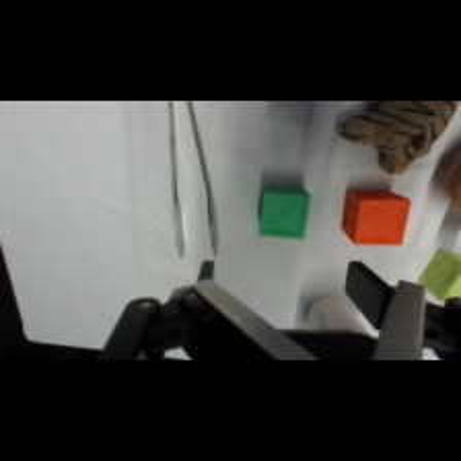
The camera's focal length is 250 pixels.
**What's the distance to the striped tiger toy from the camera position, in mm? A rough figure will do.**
239 mm

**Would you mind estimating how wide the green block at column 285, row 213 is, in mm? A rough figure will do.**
56 mm

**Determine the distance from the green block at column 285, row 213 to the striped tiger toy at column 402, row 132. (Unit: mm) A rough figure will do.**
137 mm

